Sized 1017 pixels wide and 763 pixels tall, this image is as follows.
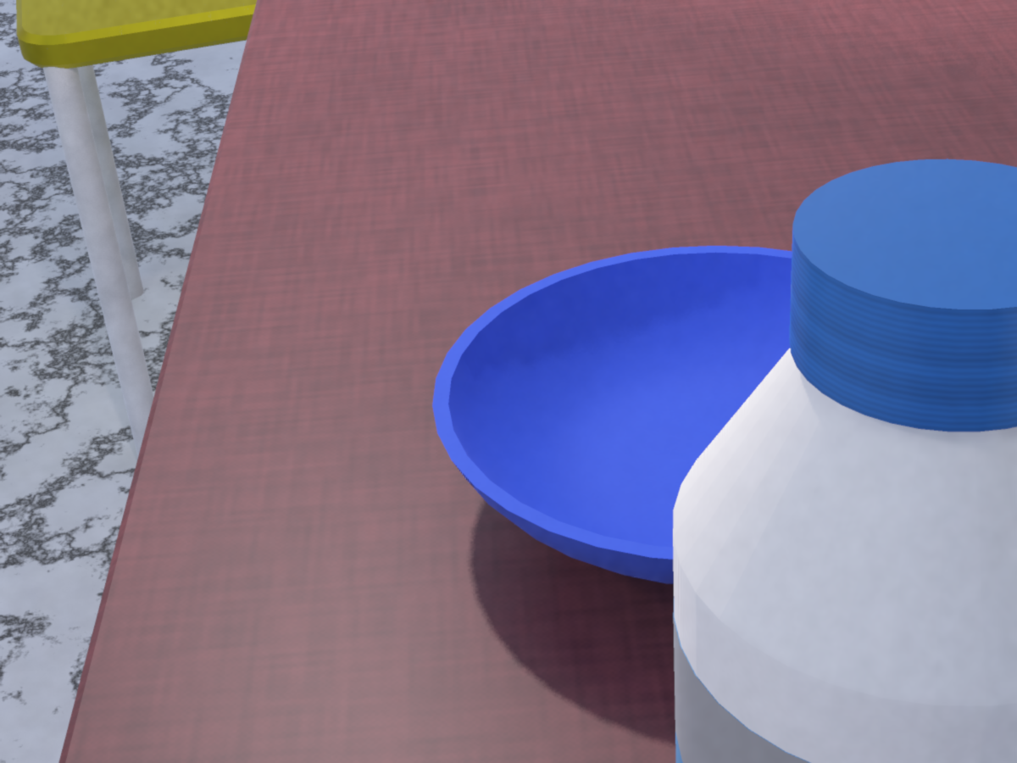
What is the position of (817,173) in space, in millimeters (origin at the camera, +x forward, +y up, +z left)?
(421, 55, -82)

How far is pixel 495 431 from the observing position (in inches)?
12.19

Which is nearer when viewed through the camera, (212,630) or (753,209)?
(212,630)

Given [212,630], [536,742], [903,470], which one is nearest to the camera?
[903,470]

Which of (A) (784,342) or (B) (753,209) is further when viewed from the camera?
(B) (753,209)

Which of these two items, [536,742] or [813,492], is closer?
[813,492]

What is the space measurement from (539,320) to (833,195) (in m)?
0.176

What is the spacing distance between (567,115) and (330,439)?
16.7 centimetres

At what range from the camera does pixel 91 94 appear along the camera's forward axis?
1.743 m

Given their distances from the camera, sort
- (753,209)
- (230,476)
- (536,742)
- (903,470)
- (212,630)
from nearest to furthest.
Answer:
(903,470) → (536,742) → (212,630) → (230,476) → (753,209)

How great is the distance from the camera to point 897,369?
144 mm

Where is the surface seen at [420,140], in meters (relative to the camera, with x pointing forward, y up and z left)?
(0.456, 0.069, 0.025)

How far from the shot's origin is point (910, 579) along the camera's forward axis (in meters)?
0.148

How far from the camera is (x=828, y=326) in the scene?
5.80 inches

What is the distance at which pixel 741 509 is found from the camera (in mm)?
160

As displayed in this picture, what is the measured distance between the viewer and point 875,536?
14.9 centimetres

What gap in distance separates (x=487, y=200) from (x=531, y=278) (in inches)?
1.76

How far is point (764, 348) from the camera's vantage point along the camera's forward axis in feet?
1.099

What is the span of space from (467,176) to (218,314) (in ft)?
0.291

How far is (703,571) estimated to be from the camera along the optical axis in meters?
0.163

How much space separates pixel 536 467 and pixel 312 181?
15.9cm

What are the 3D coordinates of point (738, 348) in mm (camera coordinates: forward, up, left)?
(337, 7, -49)

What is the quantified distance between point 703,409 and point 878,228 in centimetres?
17.6
